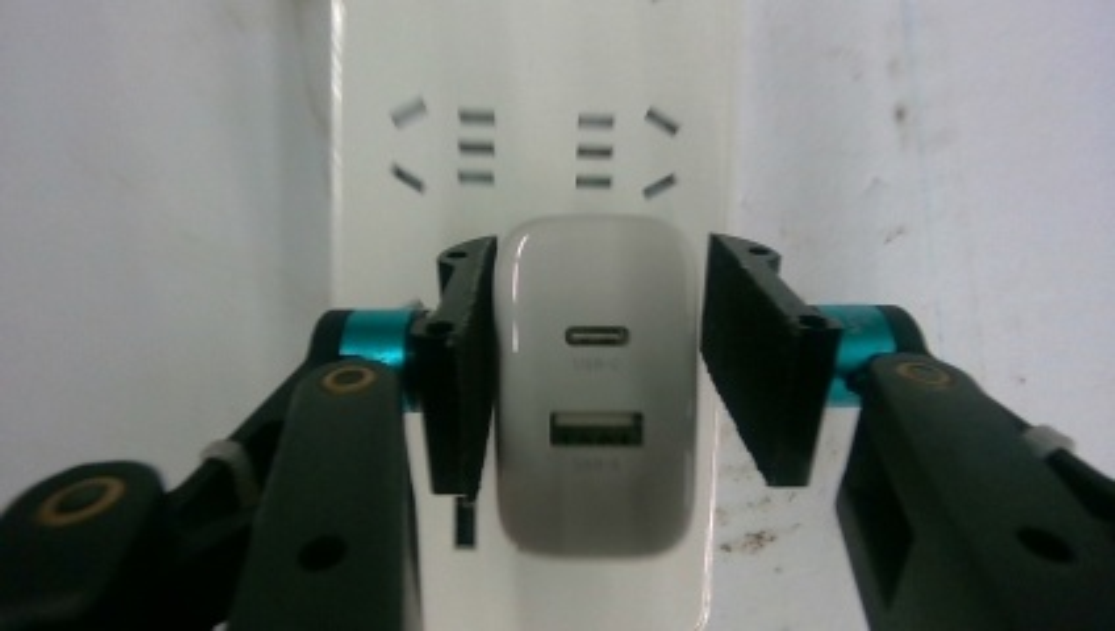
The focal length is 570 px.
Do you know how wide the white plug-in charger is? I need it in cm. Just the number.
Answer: 2.9
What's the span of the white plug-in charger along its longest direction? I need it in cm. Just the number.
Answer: 5.2
